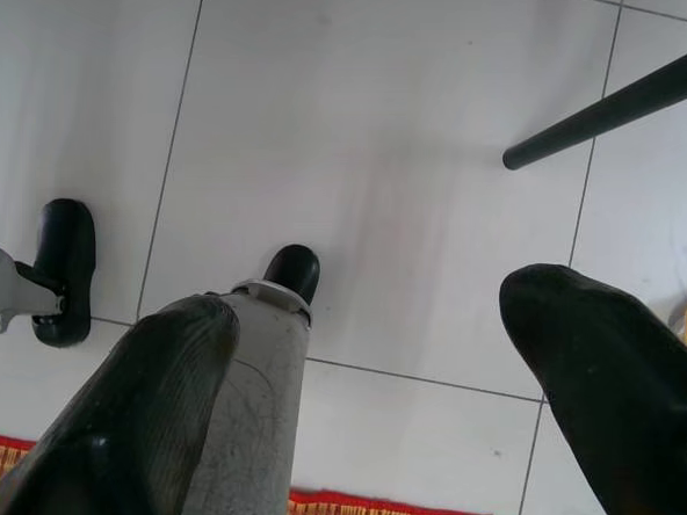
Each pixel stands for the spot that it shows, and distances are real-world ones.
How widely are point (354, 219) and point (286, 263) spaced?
108mm

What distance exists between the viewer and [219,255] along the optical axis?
60.9 cm

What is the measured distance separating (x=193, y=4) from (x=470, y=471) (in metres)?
0.717

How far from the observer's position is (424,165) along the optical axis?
62.1 centimetres

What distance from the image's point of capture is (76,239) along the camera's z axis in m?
0.581

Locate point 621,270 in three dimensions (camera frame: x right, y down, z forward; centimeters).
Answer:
(37.4, 1.8, 63.8)

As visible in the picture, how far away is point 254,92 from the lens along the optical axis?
60.9 centimetres

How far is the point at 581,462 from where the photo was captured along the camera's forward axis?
77mm

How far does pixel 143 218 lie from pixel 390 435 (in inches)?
16.96

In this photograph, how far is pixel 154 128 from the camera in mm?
602

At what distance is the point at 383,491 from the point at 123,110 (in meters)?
0.602

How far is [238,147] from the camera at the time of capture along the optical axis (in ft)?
1.996

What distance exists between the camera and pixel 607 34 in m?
0.640

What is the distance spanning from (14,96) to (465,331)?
65.9 centimetres

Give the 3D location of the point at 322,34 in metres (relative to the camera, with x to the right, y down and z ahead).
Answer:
(-0.028, -0.293, 0.613)

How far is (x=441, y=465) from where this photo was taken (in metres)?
0.632

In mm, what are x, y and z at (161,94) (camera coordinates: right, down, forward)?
(-235, -211, 602)

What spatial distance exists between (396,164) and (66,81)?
438mm
